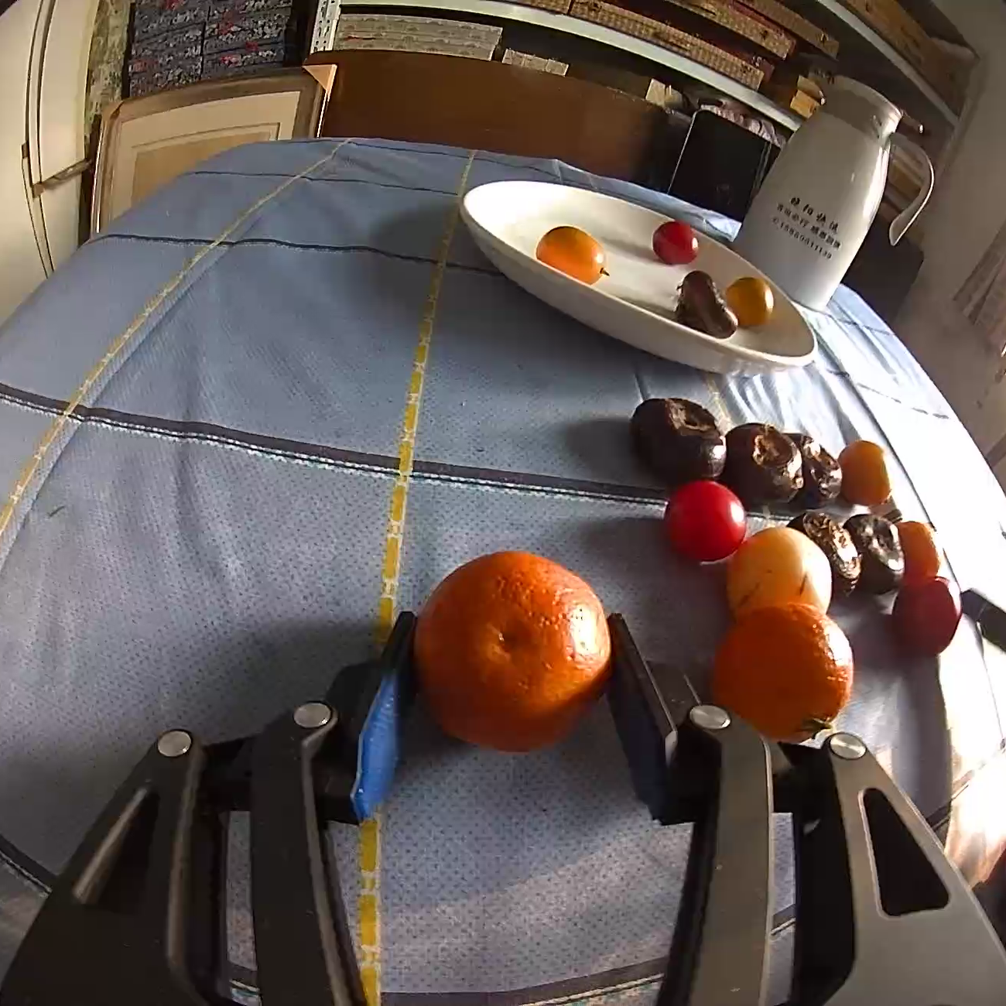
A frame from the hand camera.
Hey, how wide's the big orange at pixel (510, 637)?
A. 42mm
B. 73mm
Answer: A. 42mm
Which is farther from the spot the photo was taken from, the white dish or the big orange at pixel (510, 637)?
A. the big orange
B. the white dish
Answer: B. the white dish
